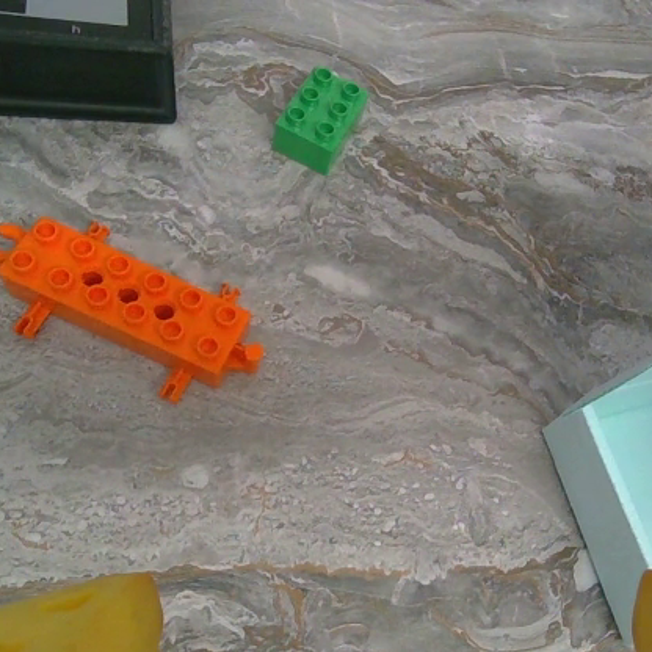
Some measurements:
Q1. If the photo is revealed on screen with a downward wipe, which of the green studded plastic block at (318, 121) or the orange block at (68, 273) shows up first?
A1. The green studded plastic block

Q2. If the orange block at (68, 273) were dragged vertically to the bottom of the photo, would the bottom-left quarter contain it?
A2. Yes

Q3. Were the green studded plastic block at (318, 121) swapped with the orange block at (68, 273), would the green studded plastic block at (318, 121) move toward the right side of the frame?
A3. No

